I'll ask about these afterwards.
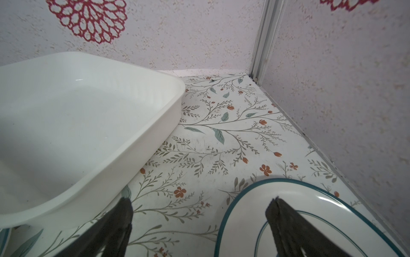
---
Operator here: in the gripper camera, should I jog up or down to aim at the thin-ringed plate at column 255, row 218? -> Down.
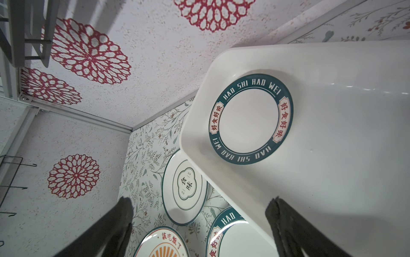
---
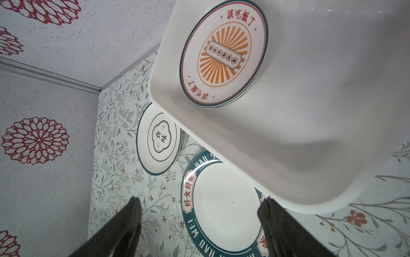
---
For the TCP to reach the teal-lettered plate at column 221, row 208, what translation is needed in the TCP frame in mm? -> 32 millimeters right; 153 millimeters down; 107 millimeters forward.
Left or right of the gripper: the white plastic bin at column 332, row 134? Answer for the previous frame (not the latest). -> Right.
